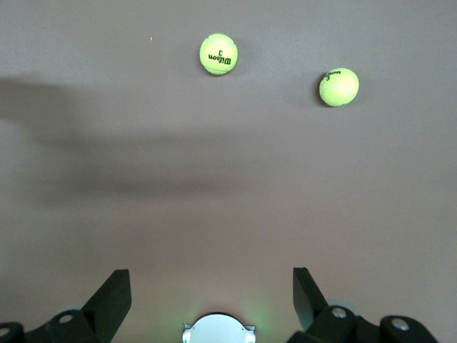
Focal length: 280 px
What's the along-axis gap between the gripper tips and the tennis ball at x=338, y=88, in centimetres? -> About 34.2 cm, forward only.
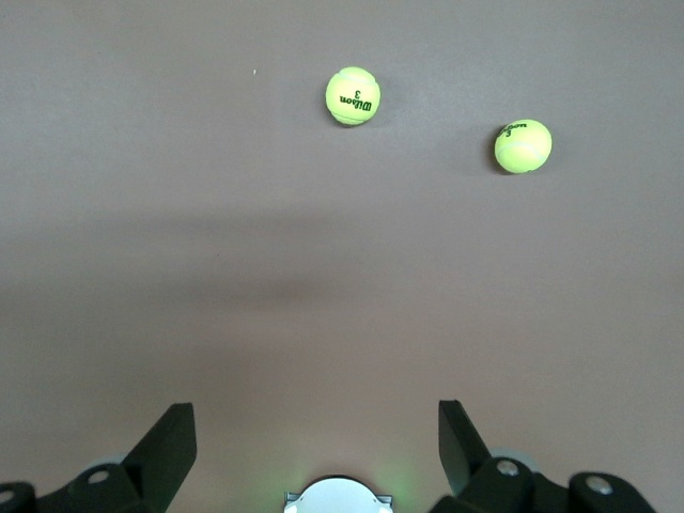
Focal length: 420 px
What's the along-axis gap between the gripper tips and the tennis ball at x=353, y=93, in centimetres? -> About 36.0 cm, forward only.
